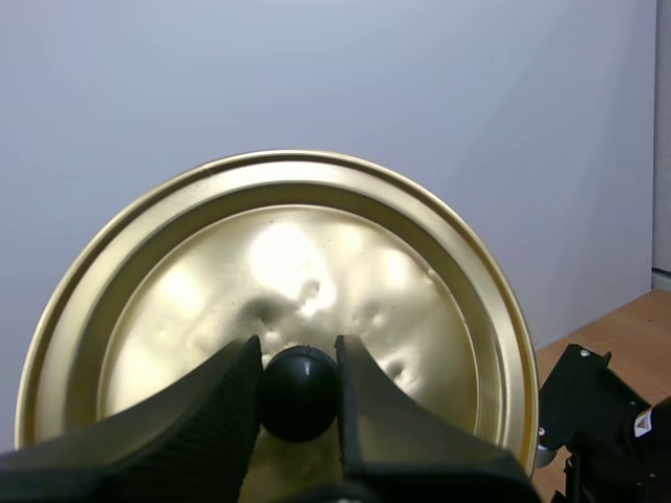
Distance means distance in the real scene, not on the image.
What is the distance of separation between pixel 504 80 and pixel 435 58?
109 mm

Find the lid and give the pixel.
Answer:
[316, 263]

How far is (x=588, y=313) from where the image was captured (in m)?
0.713

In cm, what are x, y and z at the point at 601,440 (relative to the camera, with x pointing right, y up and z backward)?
(19.1, -14.1, -29.8)

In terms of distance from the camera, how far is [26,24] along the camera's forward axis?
1.086 feet

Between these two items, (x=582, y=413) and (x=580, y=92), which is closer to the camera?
(x=582, y=413)

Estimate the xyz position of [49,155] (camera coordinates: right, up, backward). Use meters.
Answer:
(-0.264, 0.086, -0.363)

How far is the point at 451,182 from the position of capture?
1.767ft

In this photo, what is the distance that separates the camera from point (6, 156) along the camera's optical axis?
35.2cm

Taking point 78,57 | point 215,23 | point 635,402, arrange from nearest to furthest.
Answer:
point 635,402, point 78,57, point 215,23

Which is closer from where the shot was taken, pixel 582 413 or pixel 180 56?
pixel 582 413

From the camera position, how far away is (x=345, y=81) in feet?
1.465

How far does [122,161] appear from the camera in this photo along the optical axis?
38.6 cm

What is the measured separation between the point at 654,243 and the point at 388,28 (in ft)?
2.054

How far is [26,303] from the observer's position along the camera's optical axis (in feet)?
1.286

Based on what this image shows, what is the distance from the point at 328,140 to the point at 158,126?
17.5cm

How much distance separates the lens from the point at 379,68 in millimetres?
457

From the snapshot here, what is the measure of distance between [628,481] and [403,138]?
0.387 m
